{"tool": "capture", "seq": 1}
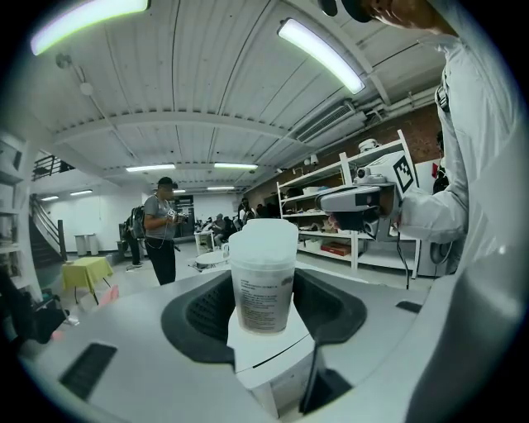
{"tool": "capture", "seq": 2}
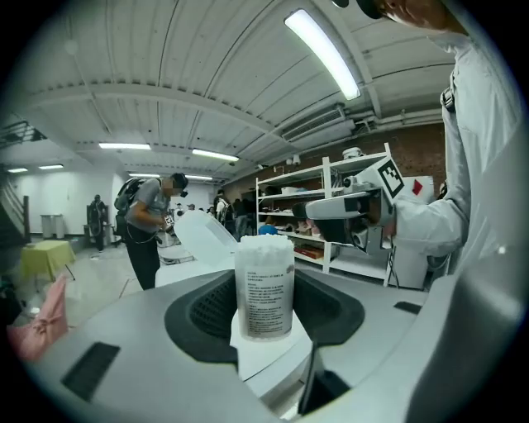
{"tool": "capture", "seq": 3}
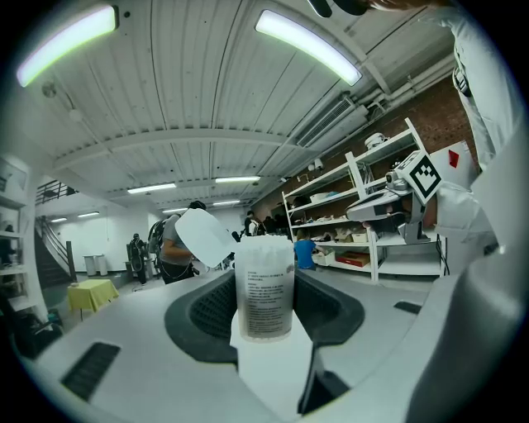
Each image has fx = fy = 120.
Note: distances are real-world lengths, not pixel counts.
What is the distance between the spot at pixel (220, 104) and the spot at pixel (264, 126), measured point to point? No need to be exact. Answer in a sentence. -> The distance separating the spot at pixel (220, 104) and the spot at pixel (264, 126) is roughly 0.9 meters.
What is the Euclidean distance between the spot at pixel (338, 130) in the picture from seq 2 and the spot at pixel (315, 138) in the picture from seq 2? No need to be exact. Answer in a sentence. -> A straight line from the spot at pixel (338, 130) in the picture from seq 2 to the spot at pixel (315, 138) in the picture from seq 2 would be 0.6 meters long.
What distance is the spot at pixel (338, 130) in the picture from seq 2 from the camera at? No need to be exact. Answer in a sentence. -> The estimated depth of the spot at pixel (338, 130) in the picture from seq 2 from the camera is 2.1 meters.
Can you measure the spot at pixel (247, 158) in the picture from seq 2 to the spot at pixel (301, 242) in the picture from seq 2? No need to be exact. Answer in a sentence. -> The 3D distance between the spot at pixel (247, 158) in the picture from seq 2 and the spot at pixel (301, 242) in the picture from seq 2 comes to 3.4 meters.
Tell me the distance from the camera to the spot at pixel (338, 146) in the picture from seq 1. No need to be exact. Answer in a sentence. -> The spot at pixel (338, 146) in the picture from seq 1 has a depth from the camera of 2.7 meters.
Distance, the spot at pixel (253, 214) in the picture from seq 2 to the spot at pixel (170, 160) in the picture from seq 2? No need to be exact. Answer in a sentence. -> The distance separating the spot at pixel (253, 214) in the picture from seq 2 and the spot at pixel (170, 160) in the picture from seq 2 is roughly 3.8 meters.
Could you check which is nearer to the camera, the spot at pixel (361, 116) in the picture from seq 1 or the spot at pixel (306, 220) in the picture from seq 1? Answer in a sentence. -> Looking at the spot at pixel (361, 116) in the picture from seq 1 and the spot at pixel (306, 220) in the picture from seq 1, the camera sits closer to the spot at pixel (361, 116) in the picture from seq 1.
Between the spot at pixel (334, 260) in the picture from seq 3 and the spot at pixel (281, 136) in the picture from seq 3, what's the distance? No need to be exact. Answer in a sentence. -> The Euclidean distance from the spot at pixel (334, 260) in the picture from seq 3 to the spot at pixel (281, 136) in the picture from seq 3 measures 3.0 meters.
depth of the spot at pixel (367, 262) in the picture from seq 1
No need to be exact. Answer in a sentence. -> The depth of the spot at pixel (367, 262) in the picture from seq 1 is 1.7 meters.
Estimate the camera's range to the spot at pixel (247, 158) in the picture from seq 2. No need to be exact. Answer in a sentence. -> Along the camera's viewing axis, the spot at pixel (247, 158) in the picture from seq 2 is 4.4 meters out.
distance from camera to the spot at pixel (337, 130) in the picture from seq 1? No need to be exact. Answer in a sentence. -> The range from the camera to the spot at pixel (337, 130) in the picture from seq 1 is 2.2 meters.
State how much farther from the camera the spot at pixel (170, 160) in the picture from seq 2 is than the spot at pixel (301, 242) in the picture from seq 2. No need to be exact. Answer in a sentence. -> The difference in camera distance, the spot at pixel (170, 160) in the picture from seq 2 minus the spot at pixel (301, 242) in the picture from seq 2, is 0.8 meters.
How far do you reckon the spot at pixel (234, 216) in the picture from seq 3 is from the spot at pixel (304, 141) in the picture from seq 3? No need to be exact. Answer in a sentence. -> The estimated distance from the spot at pixel (304, 141) in the picture from seq 3 to the spot at pixel (234, 216) in the picture from seq 3 is 4.9 meters.
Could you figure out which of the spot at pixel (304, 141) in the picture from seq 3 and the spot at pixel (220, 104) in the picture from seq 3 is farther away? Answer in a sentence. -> Seen from the camera, of the spot at pixel (304, 141) in the picture from seq 3 and the spot at pixel (220, 104) in the picture from seq 3 the further one is the spot at pixel (304, 141) in the picture from seq 3.
